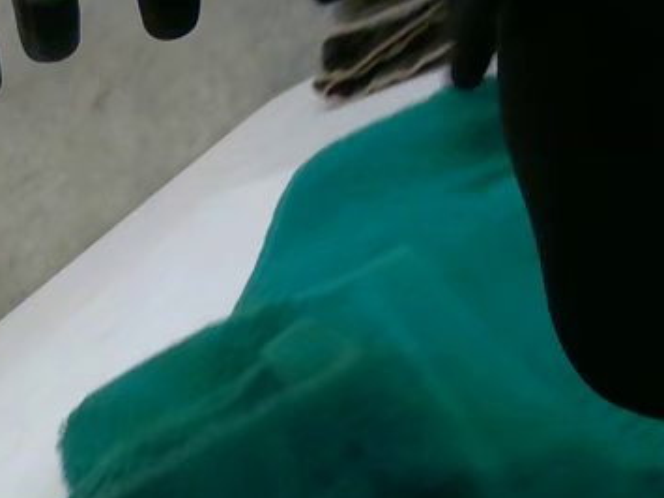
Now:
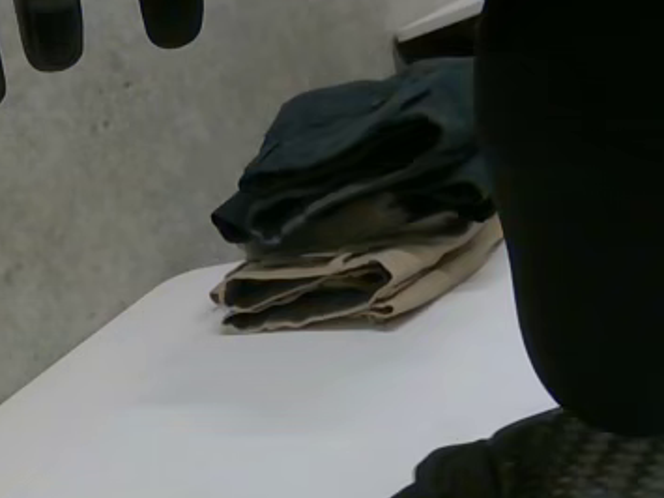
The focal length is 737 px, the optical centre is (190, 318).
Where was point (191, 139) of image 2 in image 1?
out of view
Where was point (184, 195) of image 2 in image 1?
[280, 9]
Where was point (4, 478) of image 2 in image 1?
[107, 277]
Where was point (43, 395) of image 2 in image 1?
[147, 214]
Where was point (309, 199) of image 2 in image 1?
out of view
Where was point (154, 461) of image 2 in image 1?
[252, 219]
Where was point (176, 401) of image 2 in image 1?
[277, 172]
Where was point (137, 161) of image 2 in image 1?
out of view
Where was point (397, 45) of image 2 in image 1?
out of view
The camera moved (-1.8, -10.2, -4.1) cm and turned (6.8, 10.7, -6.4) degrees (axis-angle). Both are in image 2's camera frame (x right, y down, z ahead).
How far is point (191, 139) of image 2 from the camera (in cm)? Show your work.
Match in image 1: out of view, so can't triangulate
Depth ≈ 103.4 cm
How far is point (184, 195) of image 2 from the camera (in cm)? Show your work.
Match in image 1: (280, 9)
Lens distortion: small
Corrected for the turn = (280, 9) rotated by (-6.8, -10.7, 6.4) degrees = (169, 113)
Disparity in y = 113 - 195 = -82 px
Pixels from centre = 113 - 318 = -205 px
Depth = (focal length × move down - pixels from centre × move ahead) / disparity = (737 × (-10.2) - (-205) × (-4.1)) / (-82) = (-7517.4 - 840.5) / (-82) = -8357.9 / (-82) = 101.9 cm
